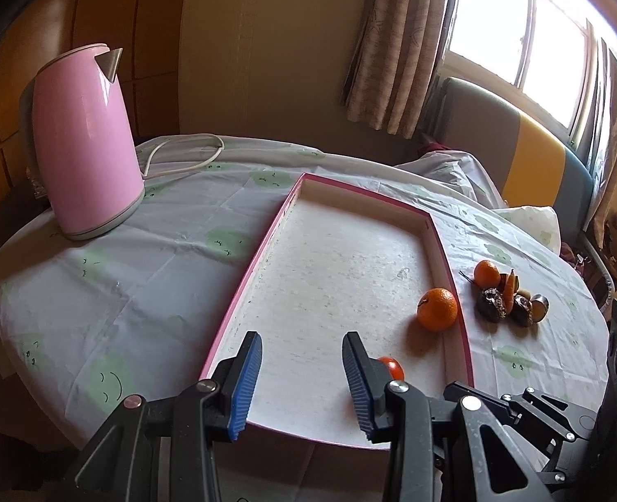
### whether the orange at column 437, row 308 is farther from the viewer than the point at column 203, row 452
yes

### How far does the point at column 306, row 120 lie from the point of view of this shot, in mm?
Around 1197 millimetres.

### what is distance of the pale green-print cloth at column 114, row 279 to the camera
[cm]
19.2 centimetres, roughly.

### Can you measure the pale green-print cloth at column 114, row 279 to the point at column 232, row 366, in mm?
approx 193 millimetres

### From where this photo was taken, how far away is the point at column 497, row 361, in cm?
It's 19.1 centimetres away.

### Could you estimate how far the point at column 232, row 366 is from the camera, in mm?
Maybe 86 millimetres.

